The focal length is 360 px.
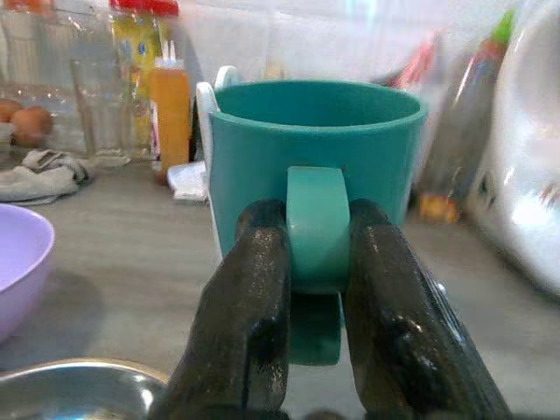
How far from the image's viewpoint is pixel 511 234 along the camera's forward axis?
1.094ft

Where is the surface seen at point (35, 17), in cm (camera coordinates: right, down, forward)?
(-40.6, -31.2, 59.1)

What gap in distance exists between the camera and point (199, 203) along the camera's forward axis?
0.46 metres

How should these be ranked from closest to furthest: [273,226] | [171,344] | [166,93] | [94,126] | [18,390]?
[273,226], [18,390], [171,344], [166,93], [94,126]

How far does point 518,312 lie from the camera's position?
1.058 feet

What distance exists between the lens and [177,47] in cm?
58.8

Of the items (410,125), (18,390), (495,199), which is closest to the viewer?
(410,125)

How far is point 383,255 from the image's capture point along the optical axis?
0.223ft

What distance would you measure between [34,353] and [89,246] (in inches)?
5.44

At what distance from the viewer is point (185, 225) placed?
1.334 feet

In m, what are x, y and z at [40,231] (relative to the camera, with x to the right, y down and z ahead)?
(-0.164, 0.017, 0.243)

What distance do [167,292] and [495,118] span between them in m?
0.37

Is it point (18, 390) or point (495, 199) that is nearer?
point (18, 390)

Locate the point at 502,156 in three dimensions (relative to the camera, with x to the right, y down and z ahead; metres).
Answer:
(0.222, -0.050, 0.356)

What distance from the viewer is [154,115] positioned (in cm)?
46.9

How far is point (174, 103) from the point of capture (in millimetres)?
465

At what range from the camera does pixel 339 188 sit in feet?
0.30

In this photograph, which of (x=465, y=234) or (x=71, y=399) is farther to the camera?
(x=465, y=234)

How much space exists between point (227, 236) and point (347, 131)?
0.209 feet

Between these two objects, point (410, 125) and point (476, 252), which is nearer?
point (410, 125)

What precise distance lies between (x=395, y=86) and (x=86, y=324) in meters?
0.48

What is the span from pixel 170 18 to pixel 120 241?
386 millimetres

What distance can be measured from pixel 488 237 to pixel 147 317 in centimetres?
38.7
